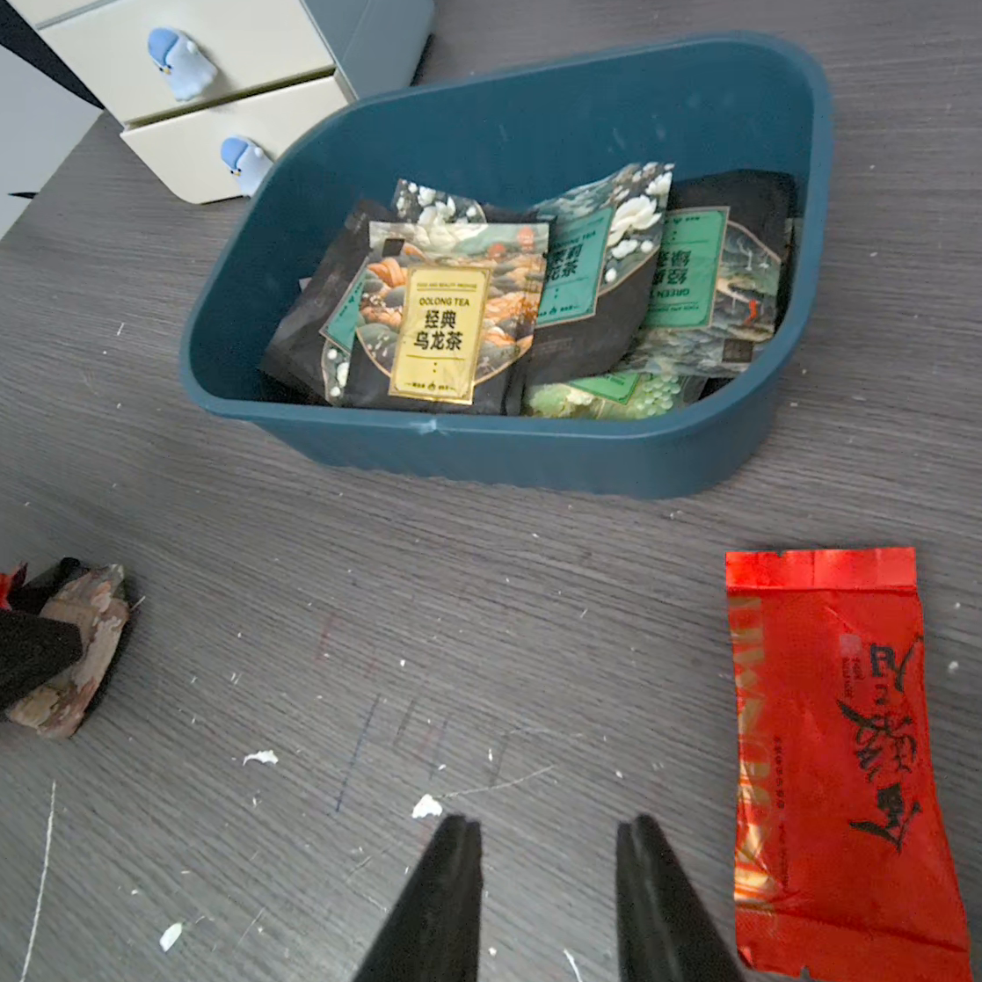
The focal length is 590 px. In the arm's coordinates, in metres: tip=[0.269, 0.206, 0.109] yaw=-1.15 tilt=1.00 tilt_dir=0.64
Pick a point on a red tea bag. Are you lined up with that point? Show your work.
Red tea bag: at (849, 909)
Spot straight below the gripper: (671, 847)
Gap right in the picture ≈ 0.045 m
Gap up in the picture ≈ -0.012 m
Picture right, in the arm's axes = (cos(yaw), sin(yaw)) = (cos(-1.15), sin(-1.15)) = (0.408, -0.913)
Picture up, in the arm's axes = (-sin(yaw), cos(yaw)) = (0.913, 0.408)
Move = gap right × picture right + gap up × picture up = 0.045 × (0.408, -0.913) + (-0.012) × (0.913, 0.408) = (0.007, -0.046) m
Goal = tip + move = (0.269, 0.206) + (0.007, -0.046) = (0.276, 0.160) m
Distance to move = √(0.007² + (-0.046)²) = 0.047 m
Lined up (within 0.02 m)? 0.047 ≥ 0.02, so no
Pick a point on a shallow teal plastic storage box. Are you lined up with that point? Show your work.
Shallow teal plastic storage box: at (715, 103)
Spot straight below the gripper: (671, 847)
Gap right in the picture ≈ 0.046 m
Gap up in the picture ≈ 0.238 m
Picture right, in the arm's axes = (cos(yaw), sin(yaw)) = (cos(-1.15), sin(-1.15)) = (0.408, -0.913)
Picture up, in the arm's axes = (-sin(yaw), cos(yaw)) = (0.913, 0.408)
Move = gap right × picture right + gap up × picture up = 0.046 × (0.408, -0.913) + 0.238 × (0.913, 0.408) = (0.236, 0.055) m
Goal = tip + move = (0.269, 0.206) + (0.236, 0.055) = (0.505, 0.261) m
Distance to move = √(0.236² + 0.055²) = 0.242 m
Lined up (within 0.02 m)? 0.242 ≥ 0.02, so no
